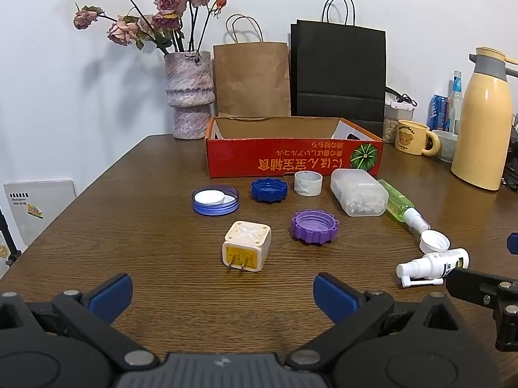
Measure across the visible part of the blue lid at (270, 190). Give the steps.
True size ≈ 5.3 cm
Opposite edges: (251, 190), (287, 190)
Size in the image = 287 − 251 = 36 px
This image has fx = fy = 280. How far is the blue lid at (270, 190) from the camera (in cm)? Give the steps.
Distance = focal length × true size / size in the image = 280 × 5.3 / 36 = 41.2 cm
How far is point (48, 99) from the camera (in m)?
0.854
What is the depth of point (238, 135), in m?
0.705
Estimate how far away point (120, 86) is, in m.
0.830
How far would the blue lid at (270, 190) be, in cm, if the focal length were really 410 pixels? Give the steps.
Distance = focal length × true size / size in the image = 410 × 5.3 / 36 = 60.4 cm
